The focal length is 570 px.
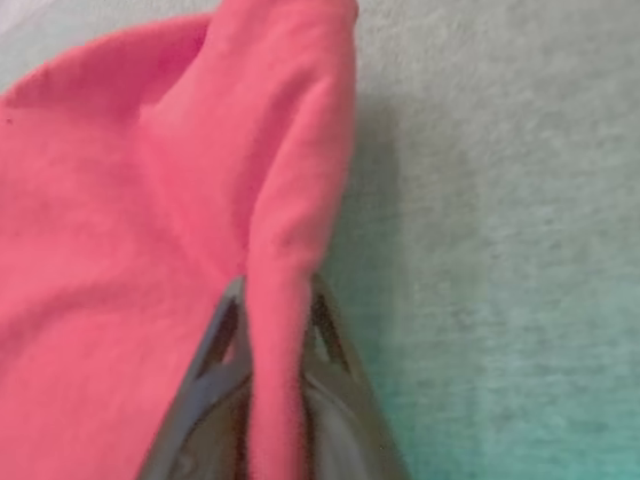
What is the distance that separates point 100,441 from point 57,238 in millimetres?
45

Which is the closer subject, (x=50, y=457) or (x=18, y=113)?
(x=50, y=457)

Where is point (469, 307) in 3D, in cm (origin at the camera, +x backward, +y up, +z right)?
(-10.6, -1.2, 2.7)

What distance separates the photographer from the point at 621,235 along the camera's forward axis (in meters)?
0.100

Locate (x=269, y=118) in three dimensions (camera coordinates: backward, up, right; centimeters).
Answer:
(-10.2, 2.2, -0.9)

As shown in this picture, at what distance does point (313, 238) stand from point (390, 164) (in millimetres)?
45

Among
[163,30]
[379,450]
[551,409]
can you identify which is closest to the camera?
[379,450]

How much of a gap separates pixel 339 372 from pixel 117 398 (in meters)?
0.045

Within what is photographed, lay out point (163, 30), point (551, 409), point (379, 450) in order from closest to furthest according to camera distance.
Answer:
point (379, 450)
point (551, 409)
point (163, 30)

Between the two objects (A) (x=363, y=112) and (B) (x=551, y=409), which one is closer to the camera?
(B) (x=551, y=409)

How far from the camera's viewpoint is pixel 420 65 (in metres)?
0.138

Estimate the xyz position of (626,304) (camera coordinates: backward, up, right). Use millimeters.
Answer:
(-95, -10, 49)

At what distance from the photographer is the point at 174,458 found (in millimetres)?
64

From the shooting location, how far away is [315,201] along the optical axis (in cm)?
9.2

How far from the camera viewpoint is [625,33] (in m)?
0.119

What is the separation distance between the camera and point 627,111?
0.362ft

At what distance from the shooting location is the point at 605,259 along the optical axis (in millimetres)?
100

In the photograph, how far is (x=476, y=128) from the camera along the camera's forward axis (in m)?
0.123

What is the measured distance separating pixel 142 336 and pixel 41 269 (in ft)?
0.100

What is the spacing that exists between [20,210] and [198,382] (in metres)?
0.074

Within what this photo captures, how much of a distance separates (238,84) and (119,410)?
0.065m

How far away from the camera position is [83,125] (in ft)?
0.434
